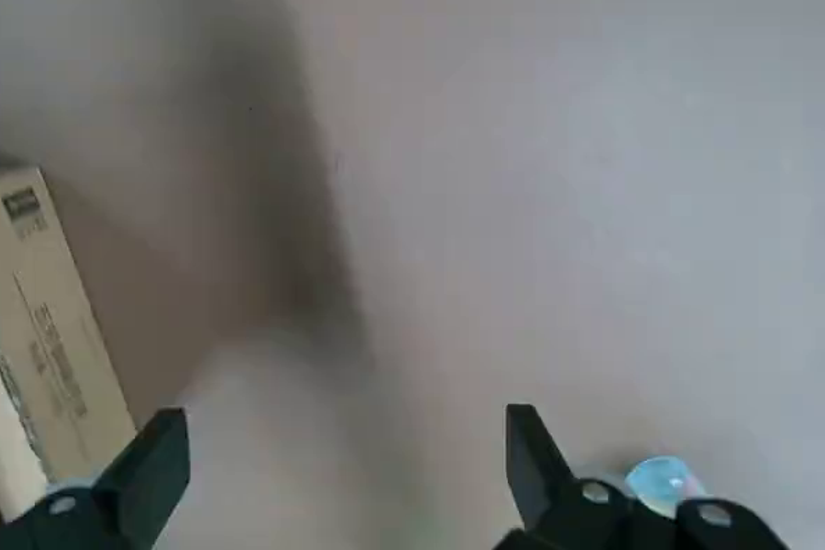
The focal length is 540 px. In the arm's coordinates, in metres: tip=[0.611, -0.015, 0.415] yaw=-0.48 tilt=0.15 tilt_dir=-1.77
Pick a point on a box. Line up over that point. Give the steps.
Box: at (25, 379)
Where the gripper would land: (357, 170)
Error right in the picture: about -0.282 m
Error up in the picture: about -0.149 m
Picture right, in the arm's axes = (cos(yaw), sin(yaw)) = (cos(-0.48), sin(-0.48)) = (0.887, -0.462)
Picture up, in the arm's axes = (-sin(yaw), cos(yaw)) = (0.462, 0.887)
Move = error right * picture right + error up * picture up = -0.282 * (0.887, -0.462) + (-0.149) * (0.462, 0.887) = (-0.319, -0.002) m
Goal = tip + move = (0.611, -0.015) + (-0.319, -0.002) = (0.292, -0.017) m
Distance to move = sqrt((-0.319)^2 + (-0.002)^2) = 0.319 m
Lined up before the move (within 0.02 m)? 0.319 >= 0.02, so no
